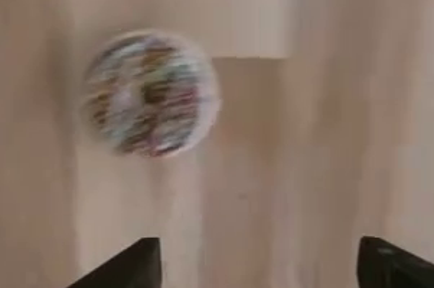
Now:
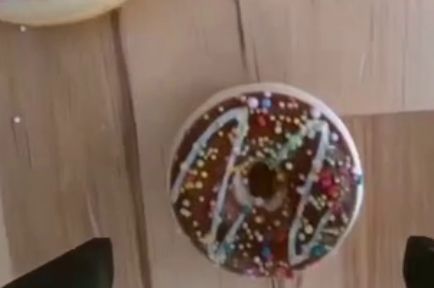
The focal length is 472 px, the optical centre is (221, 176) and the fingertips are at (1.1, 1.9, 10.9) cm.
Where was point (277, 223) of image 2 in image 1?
[152, 122]
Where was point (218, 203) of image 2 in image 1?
[114, 106]
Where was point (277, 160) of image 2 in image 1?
[155, 81]
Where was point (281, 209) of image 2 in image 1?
[155, 113]
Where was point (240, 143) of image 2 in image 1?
[132, 67]
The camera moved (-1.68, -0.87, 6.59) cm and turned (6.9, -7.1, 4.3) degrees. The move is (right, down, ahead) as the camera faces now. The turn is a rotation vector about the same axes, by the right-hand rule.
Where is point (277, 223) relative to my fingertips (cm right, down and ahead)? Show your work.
Same point in image 1: (152, 122)
Lens distortion: small
Without the rotation = (152, 122) rotated by (-6.9, 7.1, -4.3) degrees = (210, 182)
Disparity in x = 210 - 277 = -67 px
Pixels from centre = 210 - 221 = -11 px
Depth = (focal length * move right - pixels from centre * move ahead) / disparity = (472 * (-1.68) - (-11) * 6.59) / (-67) = (-792.96 - (-72.49)) / (-67) = -720.47 / (-67) = 10.8 cm
Right of the camera = (x - centre x) * depth / focal length = (277 - 221) * 10.8 / 472 = 1.3 cm
Down from the camera = (y - centre y) * depth / focal length = (223 - 176) * 10.8 / 472 = 1.1 cm
From the fingertips = (right, down, depth) - fingertips = (1.3, 1.1, 10.8) - (1.1, 1.9, 10.9) = (0.2, -0.8, -0.1) cm
Between the fingers? yes
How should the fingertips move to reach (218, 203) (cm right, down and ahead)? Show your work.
Same point in image 1: (114, 106)
Lens distortion: small
Without the rotation = (114, 106) rotated by (-6.9, 7.1, -4.3) degrees = (172, 170)
Disparity in x = 172 - 218 = -46 px
Pixels from centre = 172 - 221 = -49 px
Depth = (focal length * move right - pixels from centre * move ahead) / disparity = (472 * (-1.68) - (-49) * 6.59) / (-46) = (-792.96 - (-322.91)) / (-46) = -470.05 / (-46) = 10.2 cm
Right of the camera = (x - centre x) * depth / focal length = (218 - 221) * 10.2 / 472 = -0.1 cm
Down from the camera = (y - centre y) * depth / focal length = (203 - 176) * 10.2 / 472 = 0.6 cm
From the fingertips = (right, down, depth) - fingertips = (-0.1, 0.6, 10.2) - (1.1, 1.9, 10.9) = (-1.2, -1.3, -0.7) cm
Between the fingers? maybe
